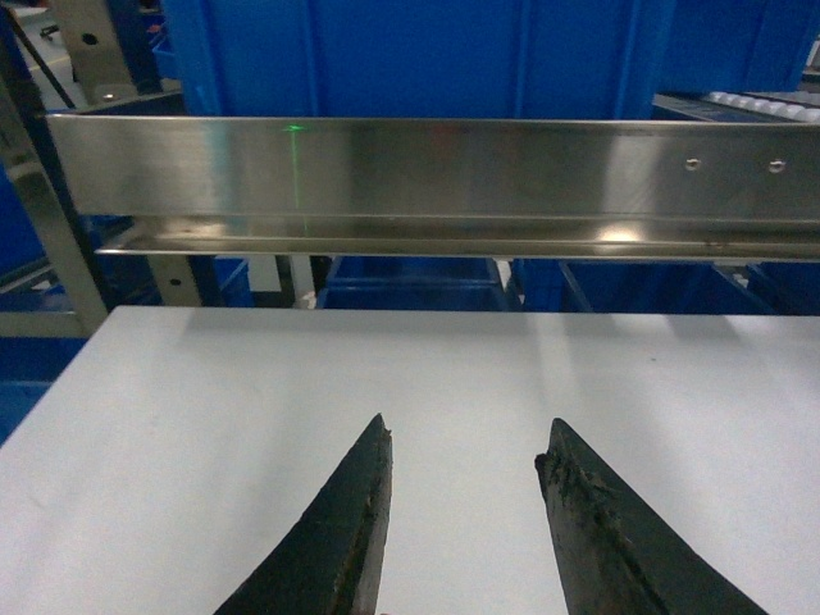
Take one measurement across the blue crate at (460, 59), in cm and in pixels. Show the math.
Physical size ≈ 32.6 cm
Endpoints: (176, 59), (661, 59)
Apparent size = 661 - 176 = 485 px
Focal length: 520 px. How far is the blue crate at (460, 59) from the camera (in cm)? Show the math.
Depth = focal length * physical size / apparent size = 520 * 32.6 / 485 = 35.0 cm
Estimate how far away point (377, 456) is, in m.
0.085
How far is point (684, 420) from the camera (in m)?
0.380
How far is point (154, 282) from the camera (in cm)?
64.0
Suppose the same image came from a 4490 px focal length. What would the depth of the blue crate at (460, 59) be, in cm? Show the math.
Depth = focal length * physical size / apparent size = 4490 * 32.6 / 485 = 301.8 cm
